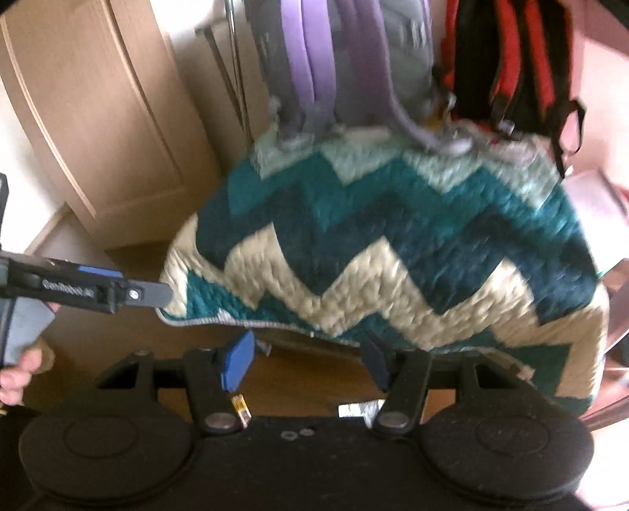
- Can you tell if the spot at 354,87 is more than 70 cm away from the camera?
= no
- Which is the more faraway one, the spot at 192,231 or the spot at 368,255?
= spot at 192,231
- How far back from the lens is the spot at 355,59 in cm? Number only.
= 34.0
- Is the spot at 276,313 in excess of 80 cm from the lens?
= no
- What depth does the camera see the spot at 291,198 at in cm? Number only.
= 41.5
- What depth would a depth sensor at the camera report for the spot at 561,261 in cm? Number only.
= 25.6
